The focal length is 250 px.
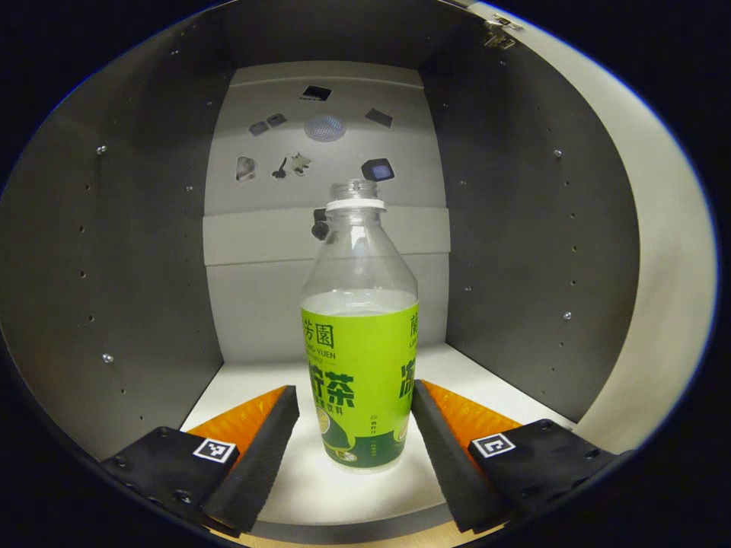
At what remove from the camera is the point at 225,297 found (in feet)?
0.97

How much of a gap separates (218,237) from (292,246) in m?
0.11

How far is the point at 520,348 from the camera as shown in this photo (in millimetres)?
206

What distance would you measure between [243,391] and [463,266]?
0.34 m

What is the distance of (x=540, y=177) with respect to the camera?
165mm

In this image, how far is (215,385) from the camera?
23.4 centimetres

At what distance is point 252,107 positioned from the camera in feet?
0.92

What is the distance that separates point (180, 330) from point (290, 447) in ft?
0.58

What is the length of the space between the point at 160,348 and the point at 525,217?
1.237ft

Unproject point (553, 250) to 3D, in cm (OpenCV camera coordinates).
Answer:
(16.6, -2.4, 16.7)

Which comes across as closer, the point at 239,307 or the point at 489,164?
the point at 489,164

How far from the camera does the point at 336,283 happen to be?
0.11m

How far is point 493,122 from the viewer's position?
20.3 cm

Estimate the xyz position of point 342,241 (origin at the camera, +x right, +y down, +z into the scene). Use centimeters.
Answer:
(-1.1, -1.8, 11.7)

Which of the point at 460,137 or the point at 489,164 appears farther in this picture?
the point at 460,137

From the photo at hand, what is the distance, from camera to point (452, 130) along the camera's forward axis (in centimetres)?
28.9

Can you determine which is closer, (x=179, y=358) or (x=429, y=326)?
(x=179, y=358)
